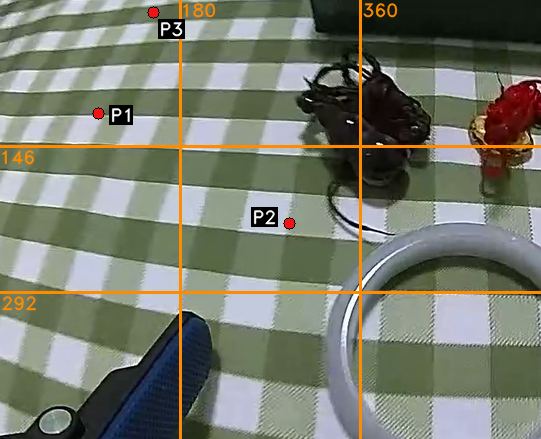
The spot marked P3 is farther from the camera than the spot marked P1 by 3.1 cm.
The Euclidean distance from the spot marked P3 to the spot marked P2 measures 14.3 cm.
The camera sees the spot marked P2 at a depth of 14.6 cm.
